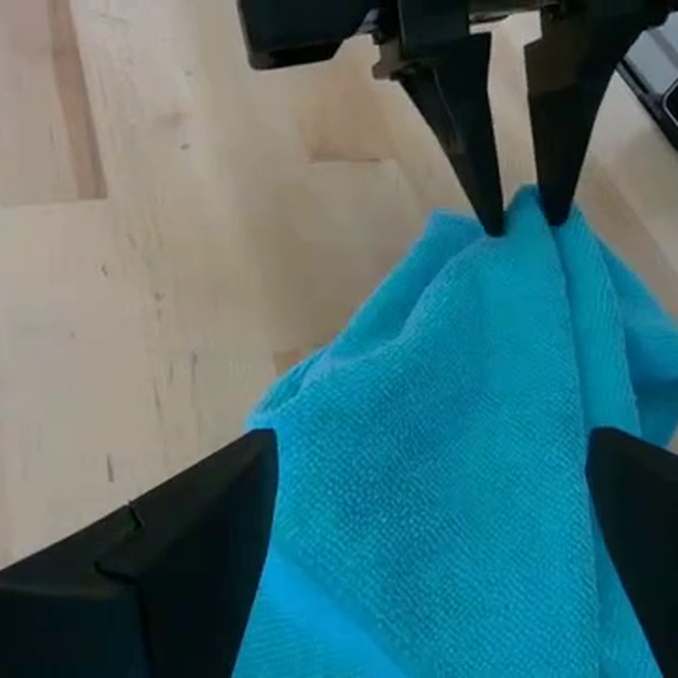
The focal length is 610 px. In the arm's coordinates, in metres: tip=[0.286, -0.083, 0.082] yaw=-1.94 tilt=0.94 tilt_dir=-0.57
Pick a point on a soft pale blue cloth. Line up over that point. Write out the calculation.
Soft pale blue cloth: pixel (439, 575)
Where the gripper would land: (364, 533)
Error right in the image ≈ 0.020 m
Error up in the image ≈ -0.008 m
Image right, in the arm's axes = (cos(yaw), sin(yaw)) = (cos(-1.94), sin(-1.94)) = (-0.361, -0.933)
Image up, in the arm's axes = (-sin(yaw), cos(yaw)) = (0.933, -0.361)
Move = error right × image right + error up × image up = 0.020 × (-0.361, -0.933) + (-0.008) × (0.933, -0.361) = (-0.015, -0.016) m
Goal = tip + move = (0.286, -0.083) + (-0.015, -0.016) = (0.271, -0.099) m
Length of the move = √((-0.015)² + (-0.016)²) = 0.022 m
Already lined up (within 0.02 m)? 0.022 ≥ 0.02, so no
